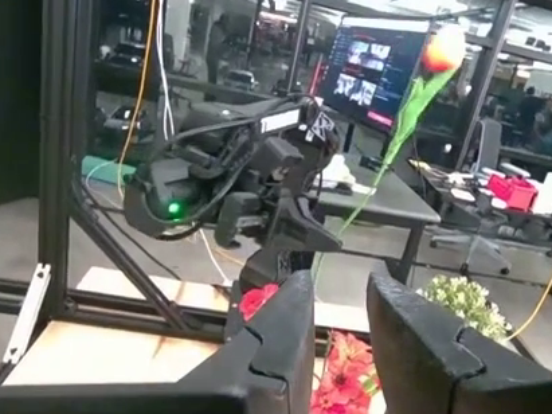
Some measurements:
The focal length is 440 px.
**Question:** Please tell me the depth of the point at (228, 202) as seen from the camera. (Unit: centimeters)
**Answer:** about 42.7 centimeters

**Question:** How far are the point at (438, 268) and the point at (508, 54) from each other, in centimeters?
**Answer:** about 184.8 centimeters

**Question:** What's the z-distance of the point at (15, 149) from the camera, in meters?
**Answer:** about 2.684 meters

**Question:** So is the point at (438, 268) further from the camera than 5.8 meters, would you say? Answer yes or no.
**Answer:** no

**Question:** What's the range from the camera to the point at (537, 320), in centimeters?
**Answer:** about 271.4 centimeters

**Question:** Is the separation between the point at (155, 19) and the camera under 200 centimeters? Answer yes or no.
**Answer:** no

